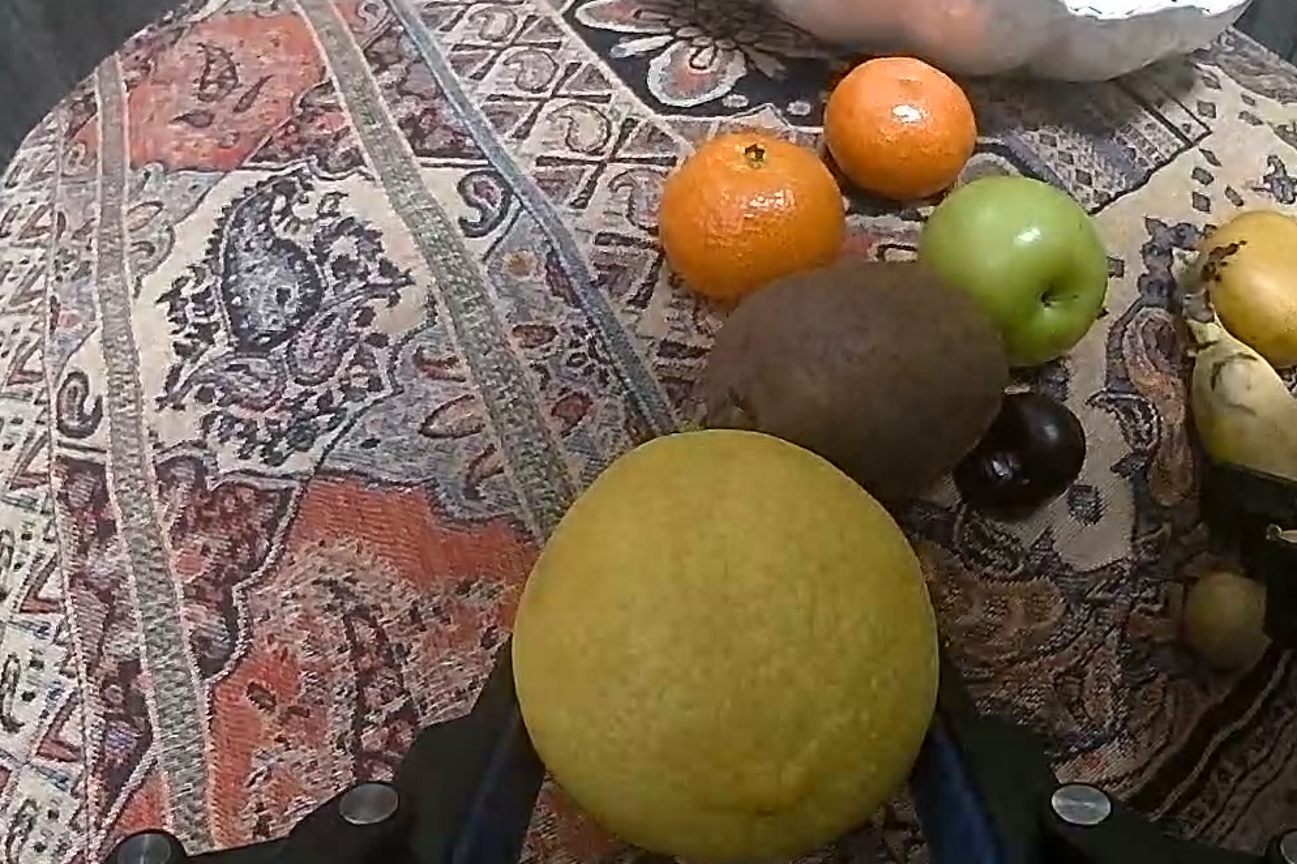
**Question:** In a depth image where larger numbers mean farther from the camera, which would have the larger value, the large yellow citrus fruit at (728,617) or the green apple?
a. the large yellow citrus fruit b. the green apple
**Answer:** b

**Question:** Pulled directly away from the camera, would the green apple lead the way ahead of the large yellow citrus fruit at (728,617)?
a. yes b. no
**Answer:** a

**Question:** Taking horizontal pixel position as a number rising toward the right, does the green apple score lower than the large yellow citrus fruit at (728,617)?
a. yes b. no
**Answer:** b

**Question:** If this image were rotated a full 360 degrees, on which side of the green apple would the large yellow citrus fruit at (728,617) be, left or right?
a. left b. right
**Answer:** a

